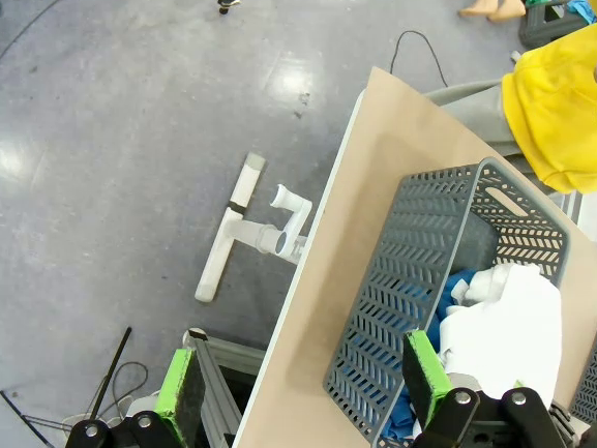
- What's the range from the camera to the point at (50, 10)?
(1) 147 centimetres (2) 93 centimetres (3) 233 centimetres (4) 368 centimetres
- (2)
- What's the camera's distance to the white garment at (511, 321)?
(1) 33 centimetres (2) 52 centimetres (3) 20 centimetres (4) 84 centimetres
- (1)
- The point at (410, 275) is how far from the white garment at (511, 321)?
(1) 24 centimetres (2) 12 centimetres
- (2)
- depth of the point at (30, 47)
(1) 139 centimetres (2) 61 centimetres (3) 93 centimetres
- (3)
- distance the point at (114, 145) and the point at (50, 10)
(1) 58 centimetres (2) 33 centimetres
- (1)
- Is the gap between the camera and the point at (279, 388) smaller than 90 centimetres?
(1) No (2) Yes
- (2)
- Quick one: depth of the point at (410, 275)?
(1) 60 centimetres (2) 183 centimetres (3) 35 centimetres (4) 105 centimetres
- (3)
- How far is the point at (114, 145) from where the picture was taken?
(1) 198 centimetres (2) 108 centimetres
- (2)
